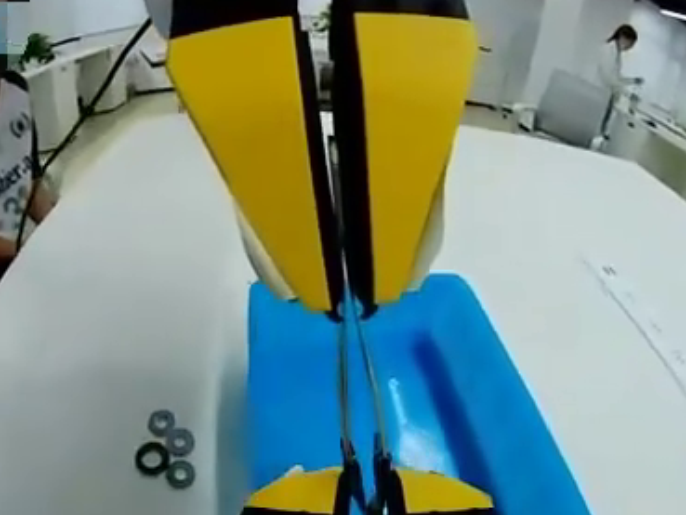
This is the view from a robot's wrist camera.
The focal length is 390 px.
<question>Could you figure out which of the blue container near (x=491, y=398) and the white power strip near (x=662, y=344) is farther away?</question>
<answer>Probably the white power strip.</answer>
